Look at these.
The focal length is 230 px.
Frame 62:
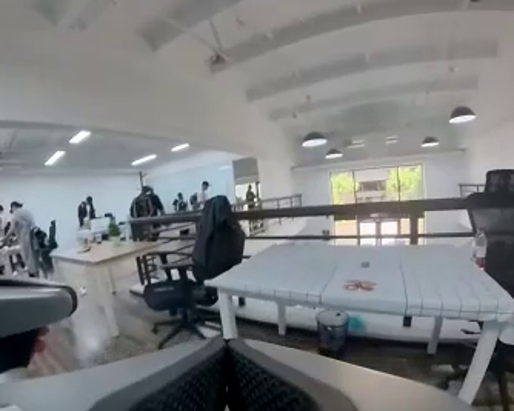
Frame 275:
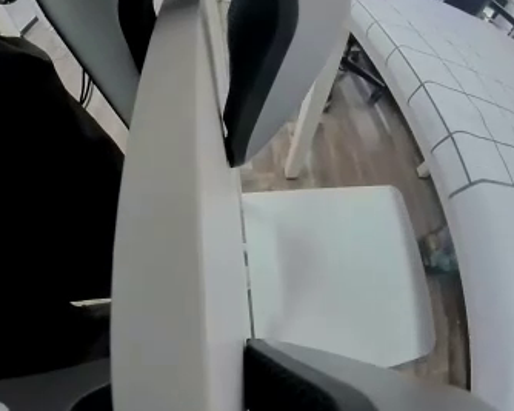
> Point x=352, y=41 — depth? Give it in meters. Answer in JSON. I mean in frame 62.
{"result_m": 3.61}
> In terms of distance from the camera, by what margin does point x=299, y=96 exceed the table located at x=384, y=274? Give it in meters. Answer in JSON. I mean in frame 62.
{"result_m": 4.49}
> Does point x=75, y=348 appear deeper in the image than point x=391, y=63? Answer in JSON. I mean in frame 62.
{"result": false}
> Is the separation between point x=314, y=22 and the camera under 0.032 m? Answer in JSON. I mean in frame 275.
{"result": false}
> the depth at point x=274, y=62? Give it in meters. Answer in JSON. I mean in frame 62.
{"result_m": 4.20}
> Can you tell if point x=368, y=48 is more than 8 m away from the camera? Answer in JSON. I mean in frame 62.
{"result": false}
